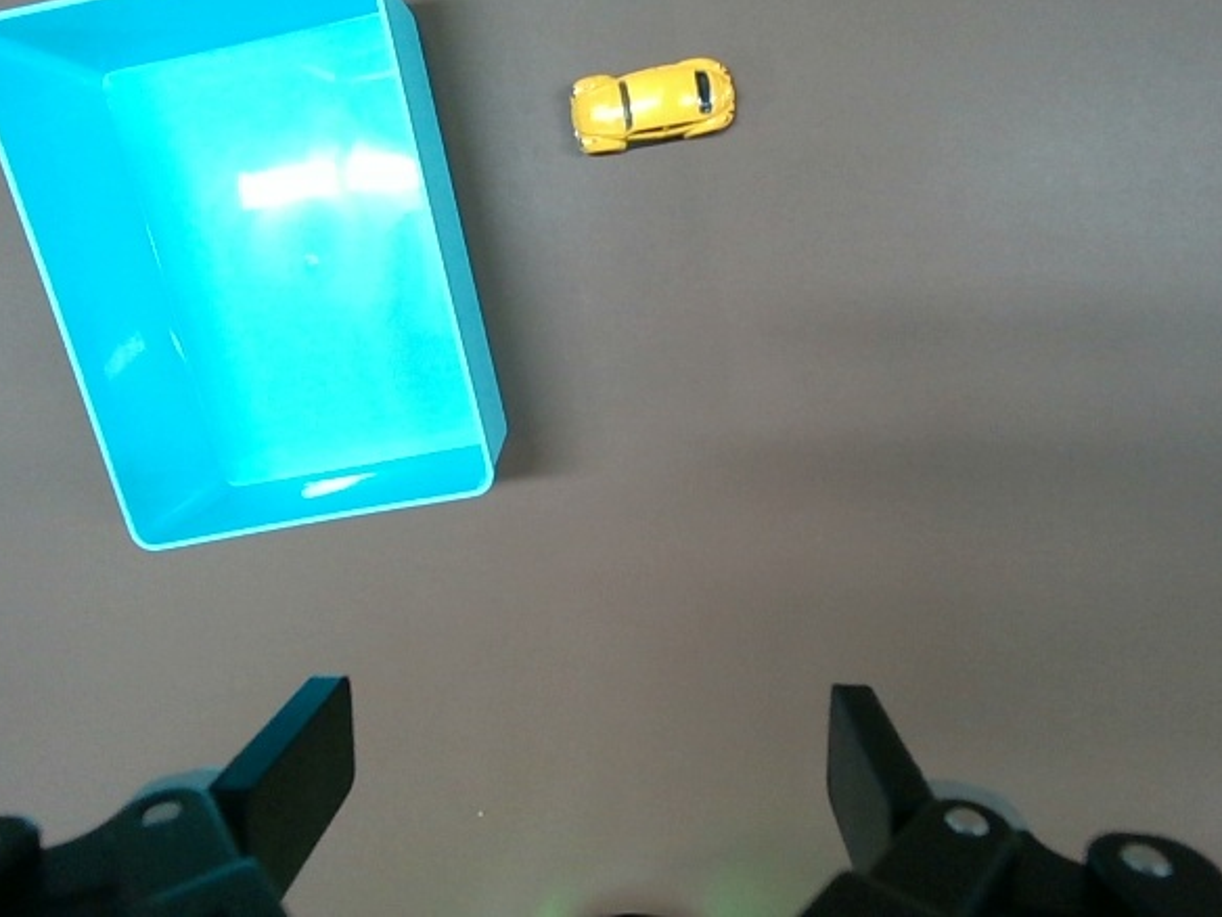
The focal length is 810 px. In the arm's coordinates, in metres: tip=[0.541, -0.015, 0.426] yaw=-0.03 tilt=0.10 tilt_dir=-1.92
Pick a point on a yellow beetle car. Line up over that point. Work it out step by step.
Yellow beetle car: at (685, 99)
Going straight down, the gripper lands at: (648, 399)
Offset right in the image ≈ 0.027 m
Offset up in the image ≈ 0.198 m
Image right, in the arm's axes = (cos(yaw), sin(yaw)) = (cos(-0.03), sin(-0.03)) = (1.000, -0.030)
Image up, in the arm's axes = (-sin(yaw), cos(yaw)) = (0.030, 1.000)
Move = offset right × image right + offset up × image up = 0.027 × (1.000, -0.030) + 0.198 × (0.030, 1.000) = (0.033, 0.197) m
Goal = tip + move = (0.541, -0.015) + (0.033, 0.197) = (0.574, 0.182) m
Length of the move = √(0.033² + 0.197²) = 0.200 m
Lined up before the move (within 0.02 m)? 0.200 ≥ 0.02, so no
